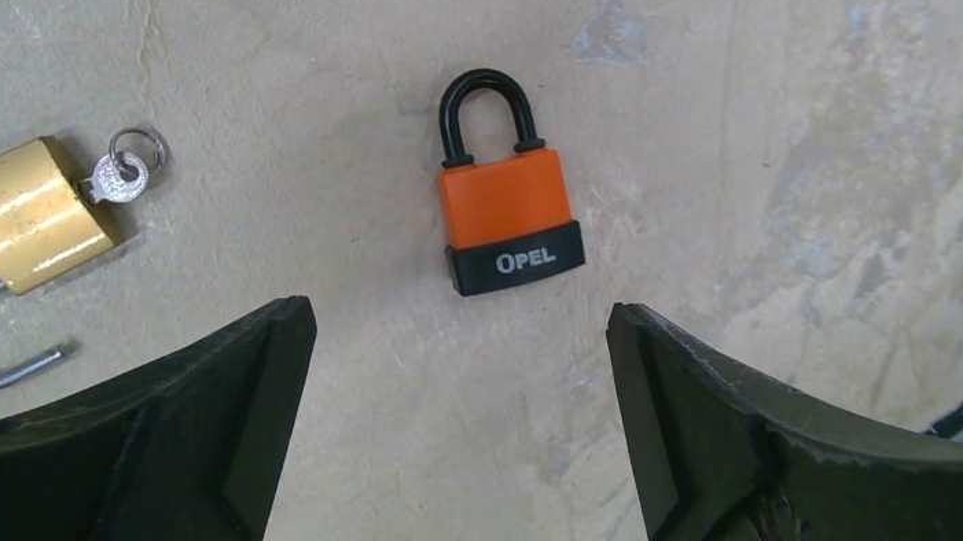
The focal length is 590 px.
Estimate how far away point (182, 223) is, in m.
0.19
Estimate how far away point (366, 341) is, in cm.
21.0
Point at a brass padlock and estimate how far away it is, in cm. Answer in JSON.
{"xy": [18, 201], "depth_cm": 16.2}
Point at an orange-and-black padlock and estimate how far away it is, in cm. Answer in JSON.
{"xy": [513, 228], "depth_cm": 19.6}
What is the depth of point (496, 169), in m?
0.19
